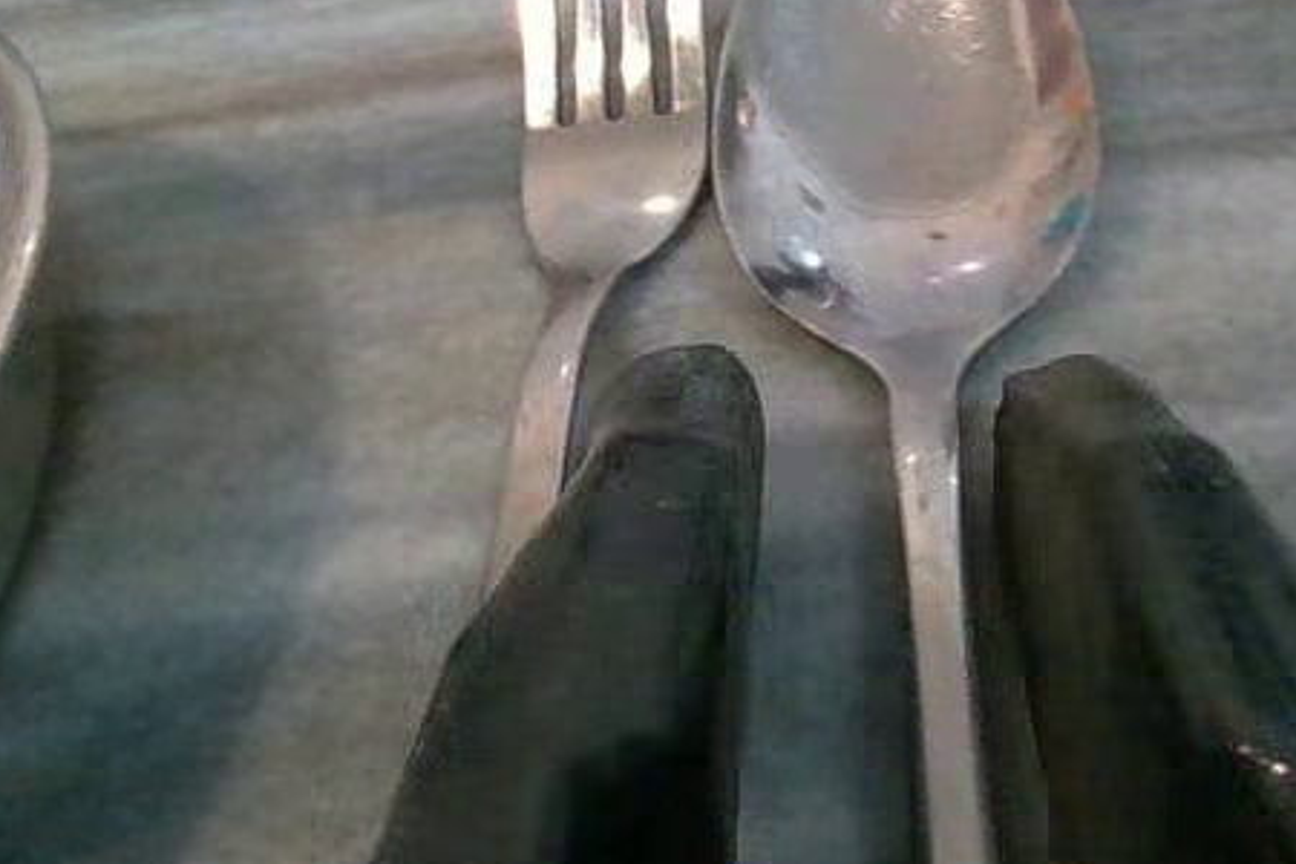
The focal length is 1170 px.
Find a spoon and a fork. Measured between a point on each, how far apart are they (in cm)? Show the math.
Spoon: at (902, 102), depth ≈ 12.3 cm
Fork: at (609, 180), depth ≈ 12.5 cm
Difference in the image plane ≈ 3.2 cm
Depth difference = 12.5 - 12.3 = 0.2 cm
Straight-line distance = √(difference in the image plane² + depth difference²) = √(3.2² + 0.2²) = 3.2 cm
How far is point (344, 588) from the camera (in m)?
0.100
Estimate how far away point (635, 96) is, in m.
0.133
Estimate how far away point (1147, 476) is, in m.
0.083
